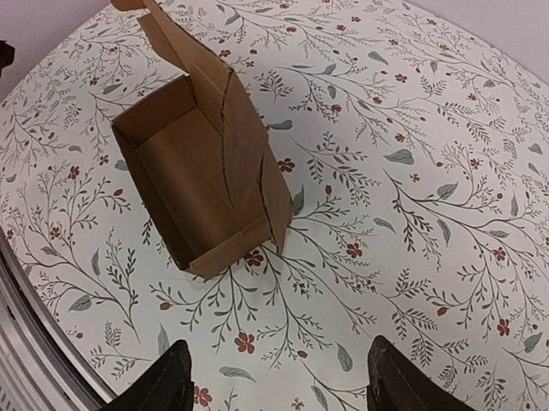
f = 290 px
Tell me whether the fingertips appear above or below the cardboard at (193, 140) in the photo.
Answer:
below
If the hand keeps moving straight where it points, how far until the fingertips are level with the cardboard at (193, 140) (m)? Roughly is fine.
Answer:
roughly 0.24 m
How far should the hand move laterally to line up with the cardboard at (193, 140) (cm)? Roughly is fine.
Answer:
left by 9 cm
